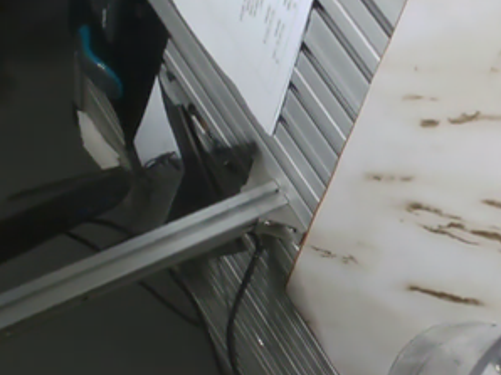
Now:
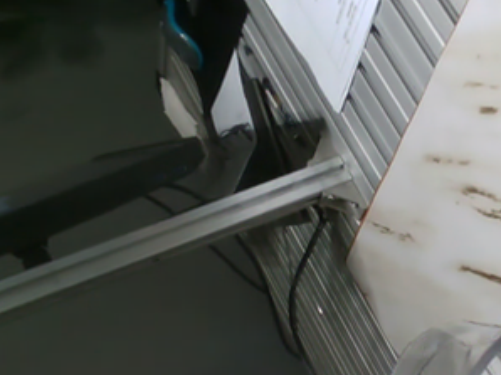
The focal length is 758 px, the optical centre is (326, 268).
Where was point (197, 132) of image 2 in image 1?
[119, 164]
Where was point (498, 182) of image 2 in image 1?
[443, 196]
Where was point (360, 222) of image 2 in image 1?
[299, 247]
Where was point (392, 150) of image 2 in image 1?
[330, 170]
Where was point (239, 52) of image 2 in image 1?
[161, 79]
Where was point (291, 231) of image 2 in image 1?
[226, 261]
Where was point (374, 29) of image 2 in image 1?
[304, 47]
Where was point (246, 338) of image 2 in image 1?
out of view
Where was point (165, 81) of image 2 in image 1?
[82, 113]
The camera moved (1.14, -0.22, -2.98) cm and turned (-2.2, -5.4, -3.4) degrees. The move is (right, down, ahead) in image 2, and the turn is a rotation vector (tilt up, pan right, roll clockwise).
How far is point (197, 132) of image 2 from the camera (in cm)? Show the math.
Same point in image 1: (119, 164)
Lens distortion: small
Corrected for the turn = (119, 164) rotated by (2.2, 5.4, 3.4) degrees = (200, 127)
Shift in y = 127 − 132 = -5 px, too small to triangulate
Depth ≈ 115.1 cm
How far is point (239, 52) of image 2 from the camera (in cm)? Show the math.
Same point in image 1: (161, 79)
Lens distortion: small
Corrected for the turn = (161, 79) rotated by (2.2, 5.4, 3.4) degrees = (245, 44)
Shift in y = 44 − 52 = -8 px, too small to triangulate
Depth ≈ 90.4 cm
